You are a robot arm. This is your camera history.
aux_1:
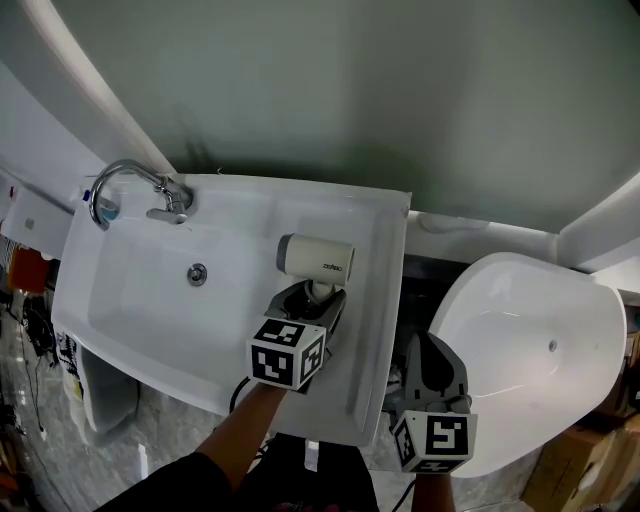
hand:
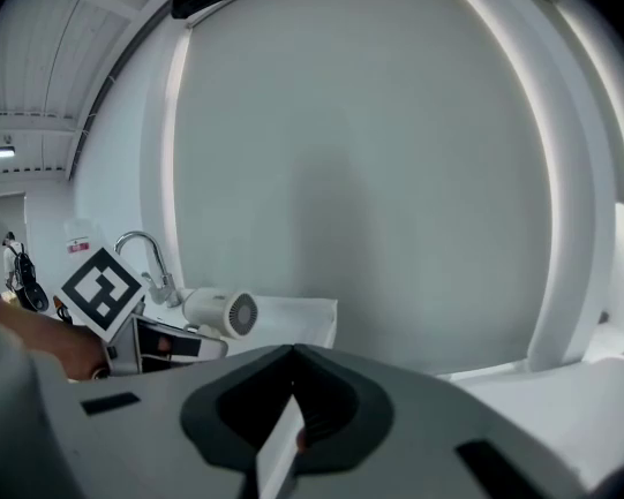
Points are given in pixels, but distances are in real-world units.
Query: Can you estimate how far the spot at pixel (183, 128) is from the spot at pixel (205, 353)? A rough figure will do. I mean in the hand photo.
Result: 35 inches
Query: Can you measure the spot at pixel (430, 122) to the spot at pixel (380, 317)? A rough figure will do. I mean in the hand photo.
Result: 23 inches
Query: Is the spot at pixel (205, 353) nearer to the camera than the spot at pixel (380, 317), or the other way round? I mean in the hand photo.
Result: The spot at pixel (205, 353)
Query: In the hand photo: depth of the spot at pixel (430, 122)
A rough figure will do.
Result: 15 inches
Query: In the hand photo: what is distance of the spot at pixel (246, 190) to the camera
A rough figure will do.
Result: 21 inches
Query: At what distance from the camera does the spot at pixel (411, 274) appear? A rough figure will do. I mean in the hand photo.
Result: 18 inches
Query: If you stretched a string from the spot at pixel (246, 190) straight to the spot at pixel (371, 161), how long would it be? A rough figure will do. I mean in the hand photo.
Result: 15 inches
